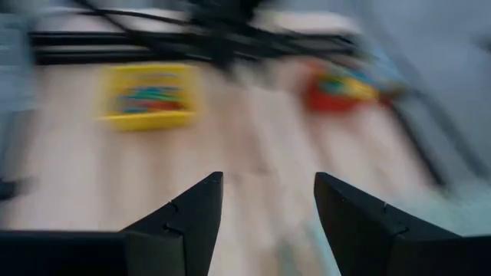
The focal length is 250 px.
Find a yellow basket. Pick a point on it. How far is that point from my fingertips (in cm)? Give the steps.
Where the fingertips would meet: at (270, 182), depth ≈ 10.9 cm
Yellow basket: at (126, 77), depth ≈ 45.4 cm
Ahead = object depth - fingertip depth = 45.4 - 10.9 = 34.5 cm
Right of the fingertips ≈ -22.9 cm
Down from the fingertips ≈ -13.4 cm
Straight-line distance = sqrt(ahead^2 + right^2 + down^2) = sqrt(34.5^2 + (-22.9)^2 + (-13.4)^2) = 43.5 cm
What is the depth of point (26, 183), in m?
0.369
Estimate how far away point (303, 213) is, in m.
0.421
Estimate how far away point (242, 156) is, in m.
0.457
